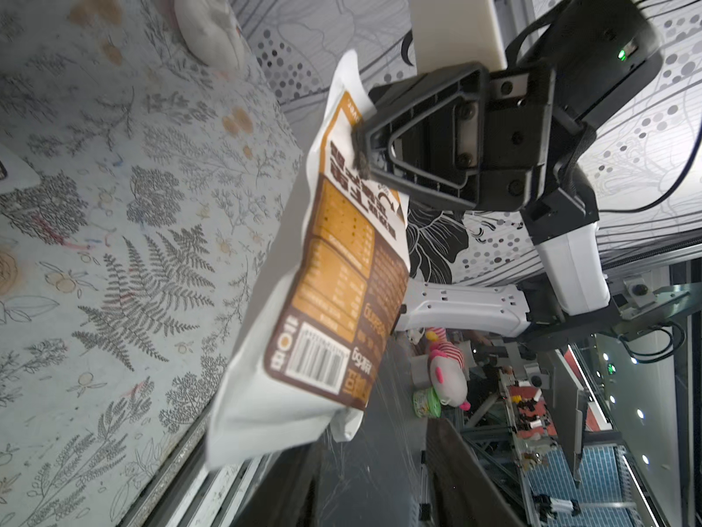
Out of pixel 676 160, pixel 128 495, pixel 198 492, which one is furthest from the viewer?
pixel 676 160

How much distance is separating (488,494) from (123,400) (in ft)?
0.93

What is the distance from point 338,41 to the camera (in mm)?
583

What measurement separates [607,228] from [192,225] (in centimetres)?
76.9

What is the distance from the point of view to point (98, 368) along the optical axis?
0.781 ft

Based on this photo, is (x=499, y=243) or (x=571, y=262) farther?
(x=499, y=243)

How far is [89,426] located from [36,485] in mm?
35

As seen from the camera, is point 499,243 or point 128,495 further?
point 499,243

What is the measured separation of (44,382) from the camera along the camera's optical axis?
0.21 m

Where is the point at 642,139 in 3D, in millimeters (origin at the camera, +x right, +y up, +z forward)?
(547, 217, 520)

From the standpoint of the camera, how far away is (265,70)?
0.64 meters

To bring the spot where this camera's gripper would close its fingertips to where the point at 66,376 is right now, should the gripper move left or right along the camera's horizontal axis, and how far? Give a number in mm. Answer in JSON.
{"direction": "left", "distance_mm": 206}

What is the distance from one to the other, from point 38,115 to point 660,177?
2.943 ft

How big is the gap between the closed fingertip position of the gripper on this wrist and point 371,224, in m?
0.07

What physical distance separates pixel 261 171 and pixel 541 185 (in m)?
0.42

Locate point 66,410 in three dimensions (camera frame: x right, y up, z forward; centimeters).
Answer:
(-19.5, -9.5, 21.7)

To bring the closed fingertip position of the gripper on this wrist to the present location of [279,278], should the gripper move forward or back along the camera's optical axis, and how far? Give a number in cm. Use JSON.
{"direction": "back", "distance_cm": 1.9}

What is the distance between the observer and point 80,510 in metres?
0.21

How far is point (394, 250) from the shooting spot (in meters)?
0.12

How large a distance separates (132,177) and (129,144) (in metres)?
0.03

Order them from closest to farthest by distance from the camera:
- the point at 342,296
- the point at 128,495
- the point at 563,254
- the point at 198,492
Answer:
the point at 342,296 → the point at 128,495 → the point at 198,492 → the point at 563,254

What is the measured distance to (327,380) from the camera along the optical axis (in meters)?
0.08

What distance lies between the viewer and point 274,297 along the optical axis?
0.07 meters

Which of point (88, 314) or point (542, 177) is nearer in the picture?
point (542, 177)

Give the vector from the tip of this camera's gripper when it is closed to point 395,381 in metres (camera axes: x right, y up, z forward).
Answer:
(0.102, -0.214, 0.606)

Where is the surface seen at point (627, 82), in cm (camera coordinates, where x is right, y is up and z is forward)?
(17.8, 10.9, 17.9)

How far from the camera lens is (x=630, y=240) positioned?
0.60m
